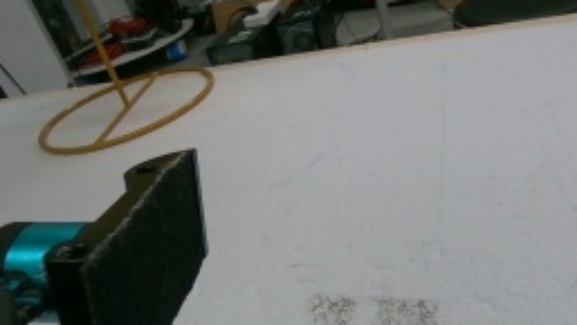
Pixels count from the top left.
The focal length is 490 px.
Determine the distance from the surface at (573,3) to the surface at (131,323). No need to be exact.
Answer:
~119cm
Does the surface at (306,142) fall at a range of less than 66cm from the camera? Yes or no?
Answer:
Yes
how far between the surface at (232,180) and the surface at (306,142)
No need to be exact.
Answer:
~5cm
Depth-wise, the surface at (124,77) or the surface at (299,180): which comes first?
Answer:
The surface at (299,180)
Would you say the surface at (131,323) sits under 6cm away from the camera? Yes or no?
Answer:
No
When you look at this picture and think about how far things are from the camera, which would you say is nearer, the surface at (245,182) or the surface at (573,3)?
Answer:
The surface at (245,182)
